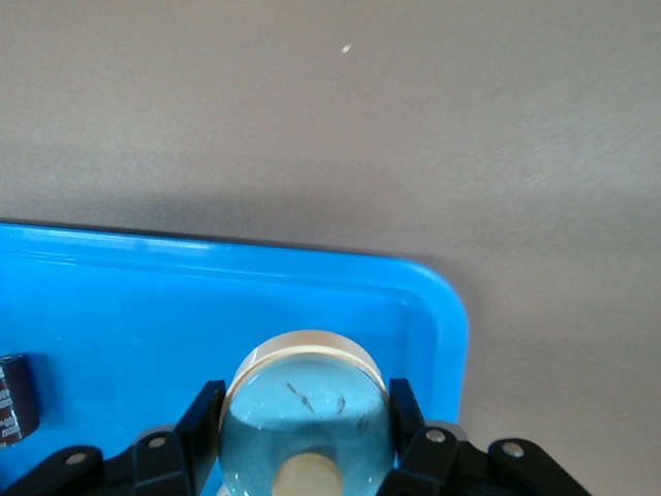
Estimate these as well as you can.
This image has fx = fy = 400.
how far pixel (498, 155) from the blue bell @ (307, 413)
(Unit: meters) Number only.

0.160

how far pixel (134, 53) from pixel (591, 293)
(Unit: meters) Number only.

0.277

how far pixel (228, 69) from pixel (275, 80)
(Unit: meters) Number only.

0.026

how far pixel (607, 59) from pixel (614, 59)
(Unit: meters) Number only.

0.003

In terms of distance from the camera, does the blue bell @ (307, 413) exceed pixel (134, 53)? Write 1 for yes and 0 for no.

0

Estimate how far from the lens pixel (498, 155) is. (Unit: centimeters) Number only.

20.5

